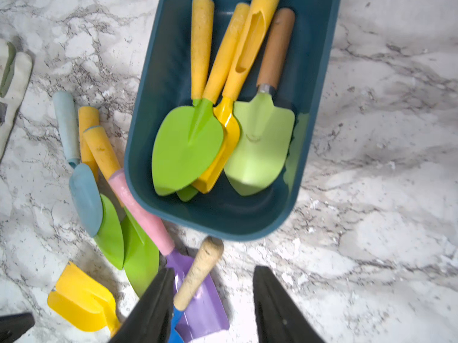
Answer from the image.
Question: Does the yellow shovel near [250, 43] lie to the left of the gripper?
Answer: No

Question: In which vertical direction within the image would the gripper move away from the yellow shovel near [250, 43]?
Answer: Down

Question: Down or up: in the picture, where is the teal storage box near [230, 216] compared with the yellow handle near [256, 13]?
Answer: Down

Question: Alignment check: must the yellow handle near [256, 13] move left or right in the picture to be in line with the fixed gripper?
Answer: Left

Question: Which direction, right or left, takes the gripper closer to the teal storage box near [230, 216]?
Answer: Right

